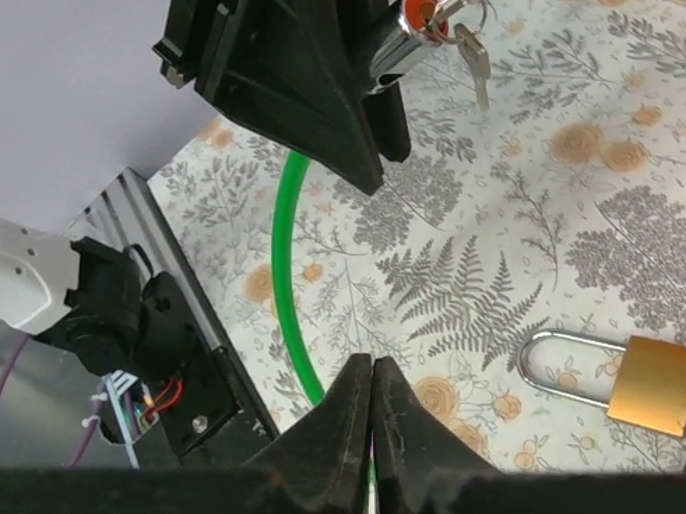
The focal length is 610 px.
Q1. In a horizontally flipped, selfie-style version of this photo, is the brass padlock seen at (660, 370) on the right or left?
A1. left

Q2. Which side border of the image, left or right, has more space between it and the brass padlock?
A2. left

